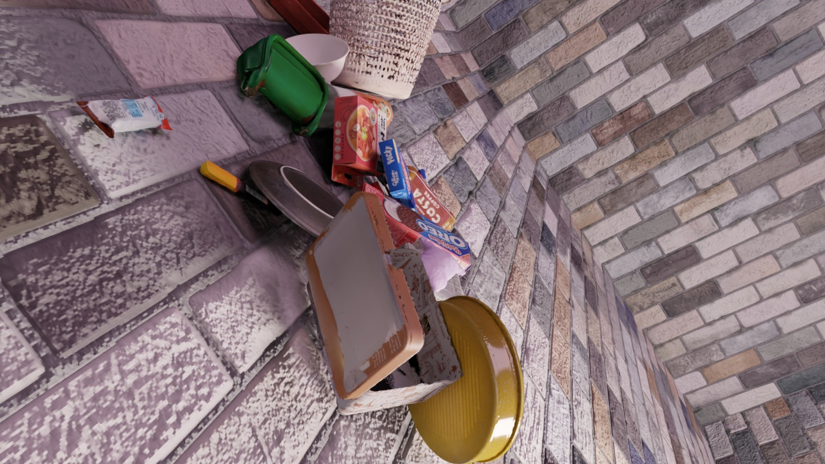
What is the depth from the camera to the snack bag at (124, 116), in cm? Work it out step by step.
Edge pixels: (77, 102), (171, 129)
Actual span across the view ≈ 9.7 cm
Span in the image = sqrt((171 - 77)^2 + (129 - 102)^2) = 98 px
Focal length ≈ 590 px
Depth = focal length * actual span / span in the image = 590 * 9.7 / 98 = 58.4 cm
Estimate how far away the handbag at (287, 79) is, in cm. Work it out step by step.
Edge pixels: (239, 55), (318, 127)
Actual span across the view ≈ 15.5 cm
Span in the image = sqrt((318 - 239)^2 + (127 - 55)^2) = 107 px
Depth = focal length * actual span / span in the image = 590 * 15.5 / 107 = 85.5 cm
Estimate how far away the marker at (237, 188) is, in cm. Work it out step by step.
Edge pixels: (199, 167), (275, 210)
Actual span across the view ≈ 10.2 cm
Span in the image = sqrt((275 - 199)^2 + (210 - 167)^2) = 87 px
Depth = focal length * actual span / span in the image = 590 * 10.2 / 87 = 69.2 cm
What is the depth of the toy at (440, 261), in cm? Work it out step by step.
Edge pixels: (417, 239), (446, 286)
Actual span across the view ≈ 7.5 cm
Span in the image = sqrt((446 - 417)^2 + (286 - 239)^2) = 55 px
Depth = focal length * actual span / span in the image = 590 * 7.5 / 55 = 80.5 cm
